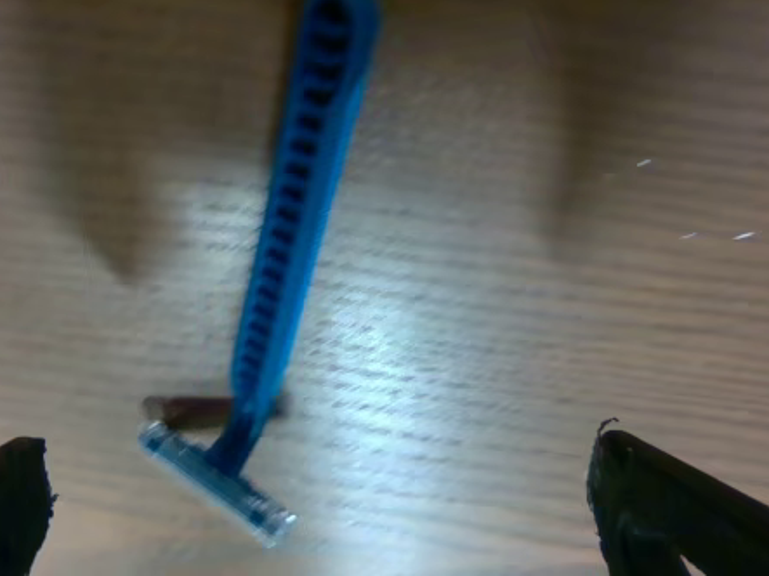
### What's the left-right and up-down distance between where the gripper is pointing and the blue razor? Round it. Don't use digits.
One centimetre right / seven centimetres up.

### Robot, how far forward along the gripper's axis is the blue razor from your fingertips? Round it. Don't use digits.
Three centimetres.

